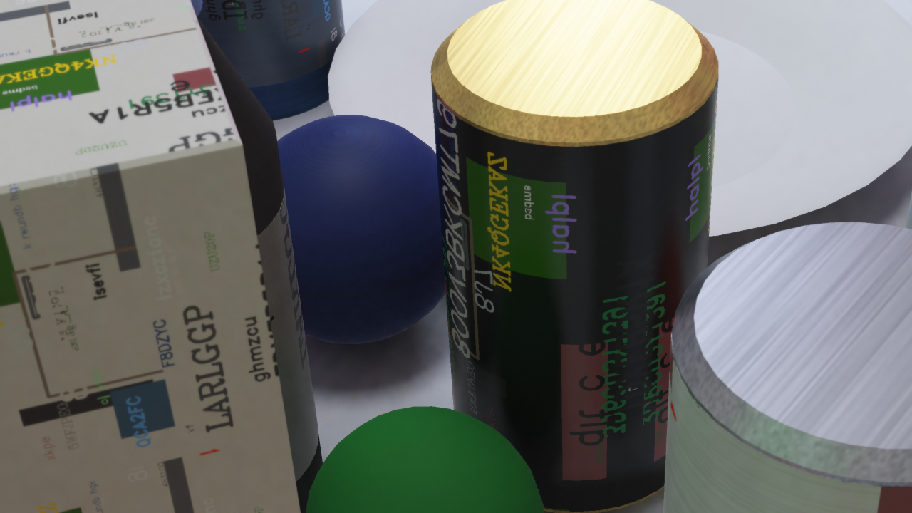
the can at (573, 230) observed depth:
34.7 cm
relative depth the ball at (363, 226) wrt point (498, 115):
8.4 cm
point (437, 287) depth estimate:
44.2 cm
depth of point (307, 293):
43.0 cm
